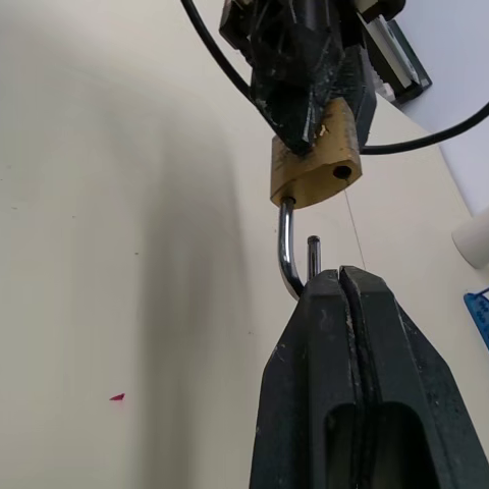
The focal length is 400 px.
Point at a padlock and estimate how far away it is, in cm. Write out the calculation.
Pixel: (315, 164)
Opposite edges: (270, 190), (355, 133)
Size in pixels = sqrt((355 - 270)**2 + (190 - 133)**2) = 102 px
Physical size ~ 3.0 cm
Depth = focal length * physical size / size in pixels = 400 * 3.0 / 102 = 11.8 cm
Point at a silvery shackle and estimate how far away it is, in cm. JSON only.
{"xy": [286, 250], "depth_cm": 11.9}
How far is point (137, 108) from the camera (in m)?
0.312
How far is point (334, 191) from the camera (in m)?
0.122
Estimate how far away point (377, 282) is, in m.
0.082
